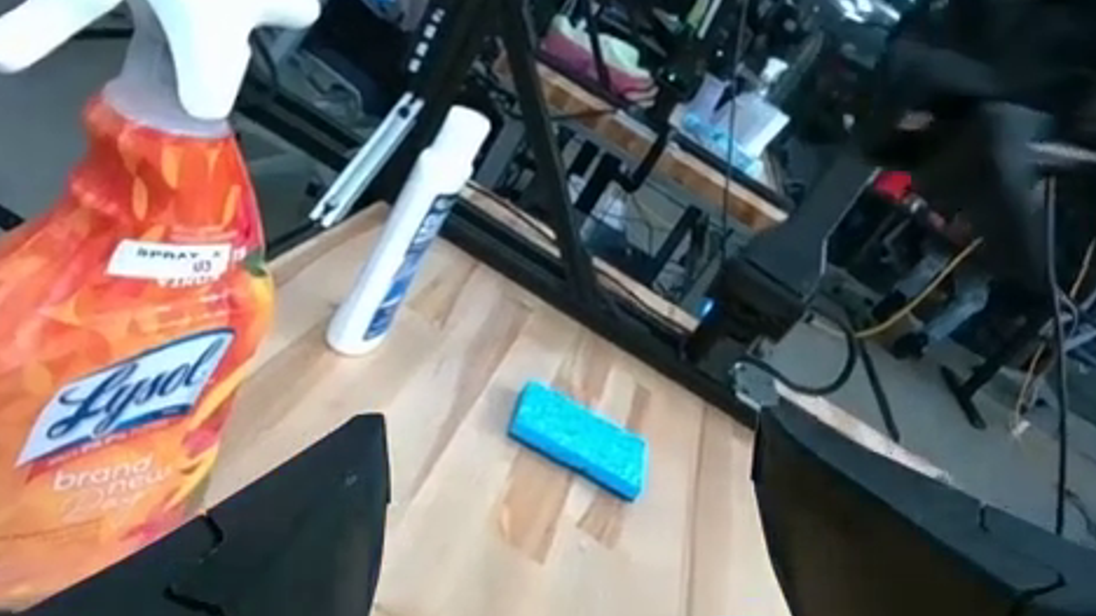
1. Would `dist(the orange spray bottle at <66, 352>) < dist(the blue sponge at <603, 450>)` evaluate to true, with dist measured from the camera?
Yes
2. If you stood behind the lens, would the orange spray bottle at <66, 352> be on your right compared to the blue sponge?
No
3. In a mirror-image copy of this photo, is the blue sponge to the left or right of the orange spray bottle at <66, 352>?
Left
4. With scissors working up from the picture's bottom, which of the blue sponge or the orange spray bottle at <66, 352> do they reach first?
The blue sponge
